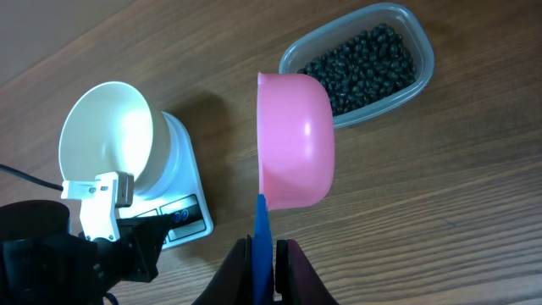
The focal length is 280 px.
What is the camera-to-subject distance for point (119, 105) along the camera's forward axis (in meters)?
0.420

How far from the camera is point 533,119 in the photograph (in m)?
0.303

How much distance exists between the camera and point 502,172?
305mm

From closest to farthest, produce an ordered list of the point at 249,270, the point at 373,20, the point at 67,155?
the point at 249,270
the point at 373,20
the point at 67,155

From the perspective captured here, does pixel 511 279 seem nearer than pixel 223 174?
Yes

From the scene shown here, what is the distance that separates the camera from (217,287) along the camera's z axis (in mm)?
62

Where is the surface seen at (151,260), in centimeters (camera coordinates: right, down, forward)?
(-13.6, 12.6, 31.8)

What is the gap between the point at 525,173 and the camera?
11.76 inches

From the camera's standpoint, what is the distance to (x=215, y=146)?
0.429 metres

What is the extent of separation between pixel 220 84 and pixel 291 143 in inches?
14.08

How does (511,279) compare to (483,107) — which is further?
(483,107)

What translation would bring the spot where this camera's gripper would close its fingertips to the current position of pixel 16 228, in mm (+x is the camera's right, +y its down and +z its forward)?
(-194, 24, 115)

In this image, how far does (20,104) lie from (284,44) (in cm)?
61.0

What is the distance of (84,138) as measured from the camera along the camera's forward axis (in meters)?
0.417

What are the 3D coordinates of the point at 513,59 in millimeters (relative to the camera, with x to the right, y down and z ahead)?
(287, -108, 318)

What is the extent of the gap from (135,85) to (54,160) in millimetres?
233

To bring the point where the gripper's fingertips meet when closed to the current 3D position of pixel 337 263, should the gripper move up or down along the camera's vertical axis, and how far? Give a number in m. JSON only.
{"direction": "down", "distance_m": 0.106}

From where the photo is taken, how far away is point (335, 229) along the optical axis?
35.3 centimetres

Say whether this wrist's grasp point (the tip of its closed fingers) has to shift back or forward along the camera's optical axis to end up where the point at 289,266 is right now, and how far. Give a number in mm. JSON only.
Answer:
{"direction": "back", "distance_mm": 21}

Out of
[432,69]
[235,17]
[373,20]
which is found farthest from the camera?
[235,17]

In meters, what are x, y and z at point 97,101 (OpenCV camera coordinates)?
(-0.251, -0.075, 0.402)

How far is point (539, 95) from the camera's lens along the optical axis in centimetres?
30.5

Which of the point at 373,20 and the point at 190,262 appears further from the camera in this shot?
the point at 190,262

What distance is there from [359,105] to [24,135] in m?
0.685

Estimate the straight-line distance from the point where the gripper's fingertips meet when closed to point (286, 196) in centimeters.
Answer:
3.2

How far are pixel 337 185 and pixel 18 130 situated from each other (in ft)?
2.253

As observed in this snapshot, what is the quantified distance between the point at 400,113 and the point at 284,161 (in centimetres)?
29.1
